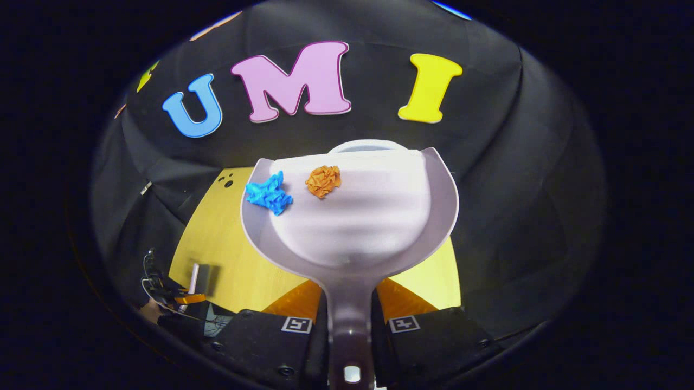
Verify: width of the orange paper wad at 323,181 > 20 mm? Yes.
